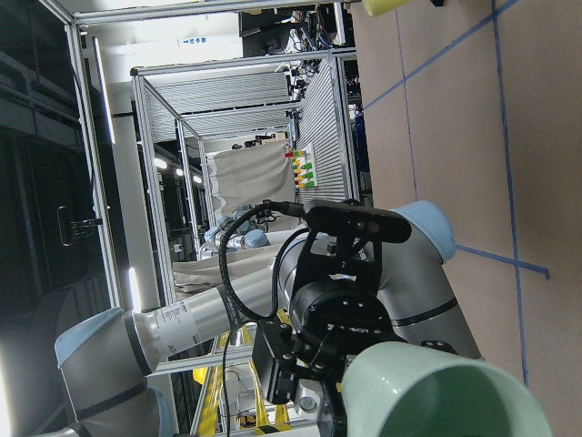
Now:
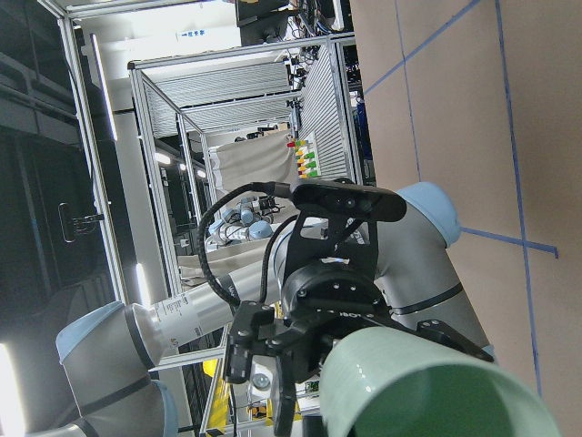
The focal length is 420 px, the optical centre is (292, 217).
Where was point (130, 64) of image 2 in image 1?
[133, 70]
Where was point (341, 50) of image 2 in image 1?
[342, 64]
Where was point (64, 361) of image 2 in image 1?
[62, 366]
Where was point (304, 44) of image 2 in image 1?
[305, 57]
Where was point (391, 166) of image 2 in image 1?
[388, 181]
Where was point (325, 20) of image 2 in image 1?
[326, 34]
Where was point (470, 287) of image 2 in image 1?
[464, 301]
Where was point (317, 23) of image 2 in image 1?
[319, 37]
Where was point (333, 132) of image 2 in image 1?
[331, 144]
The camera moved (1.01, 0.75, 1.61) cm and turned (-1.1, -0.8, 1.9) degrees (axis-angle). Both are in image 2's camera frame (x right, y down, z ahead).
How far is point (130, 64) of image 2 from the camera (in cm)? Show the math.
In image 1: (133, 70)
Lens distortion: small
Corrected for the turn = (133, 70) rotated by (1.1, 0.8, -1.9) degrees = (134, 67)
Parallax in x = 134 - 130 = 4 px, too small to triangulate
Estimated depth ≈ 195.0 cm
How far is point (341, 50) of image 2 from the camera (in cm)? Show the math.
In image 1: (342, 64)
Lens distortion: small
Corrected for the turn = (342, 64) rotated by (1.1, 0.8, -1.9) degrees = (343, 53)
Parallax in y = 53 - 50 = 3 px, too small to triangulate
Estimated depth ≈ 201.0 cm
